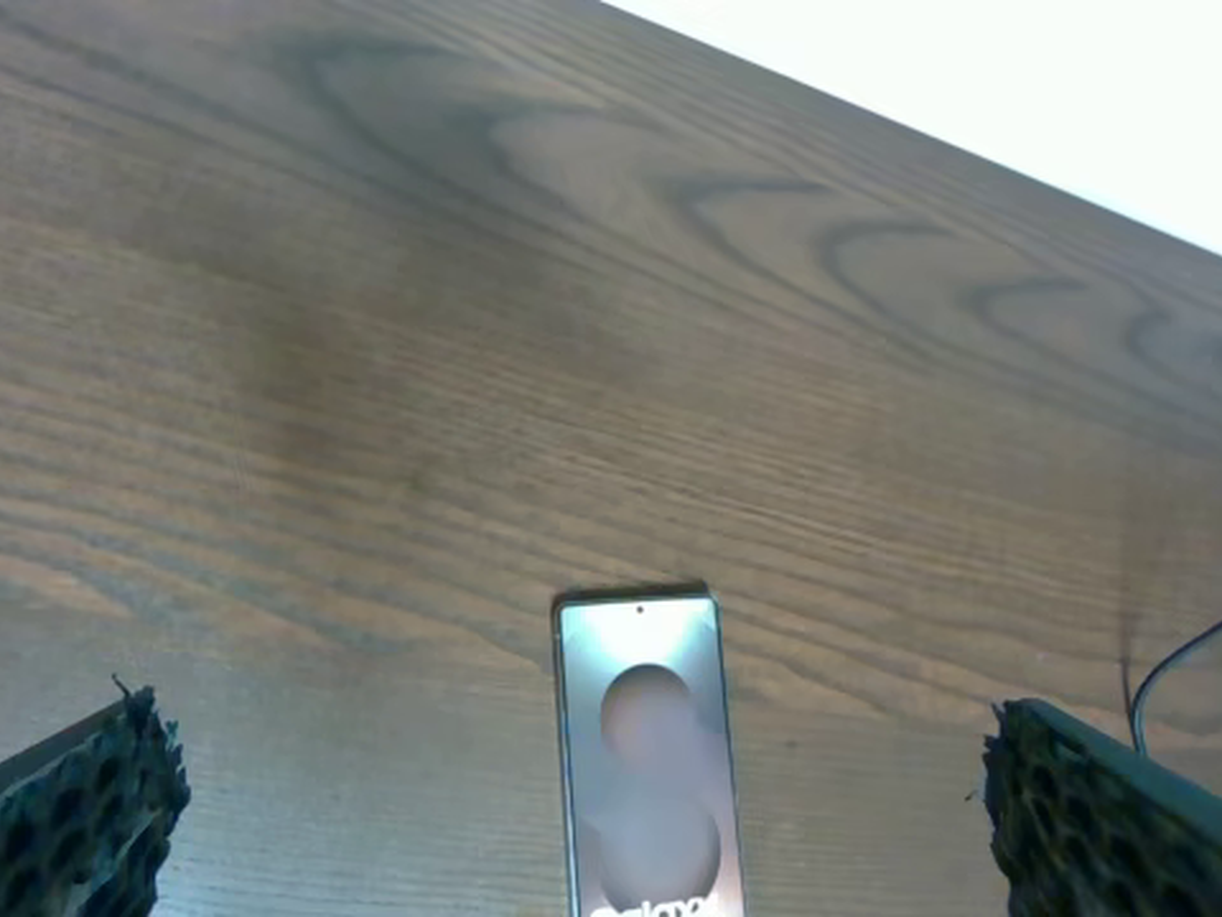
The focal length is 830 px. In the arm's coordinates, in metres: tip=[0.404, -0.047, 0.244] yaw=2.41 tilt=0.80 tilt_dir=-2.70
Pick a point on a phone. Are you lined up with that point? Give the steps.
Phone: pixel (653, 826)
Spot straight below the gripper: (326, 702)
Error right in the picture ≈ 0.136 m
Error up in the picture ≈ -0.050 m
Picture right, in the arm's axes = (cos(yaw), sin(yaw)) = (cos(2.41), sin(2.41)) = (-0.744, 0.668)
Picture up, in the arm's axes = (-sin(yaw), cos(yaw)) = (-0.668, -0.744)
Move = error right · picture right + error up · picture up = 0.136 · (-0.744, 0.668) + (-0.050) · (-0.668, -0.744) = (-0.068, 0.128) m
Goal = tip + move = (0.404, -0.047) + (-0.068, 0.128) = (0.336, 0.081) m
Distance to move = √((-0.068)² + 0.128²) = 0.145 m
Lined up (within 0.02 m)? 0.145 ≥ 0.02, so no
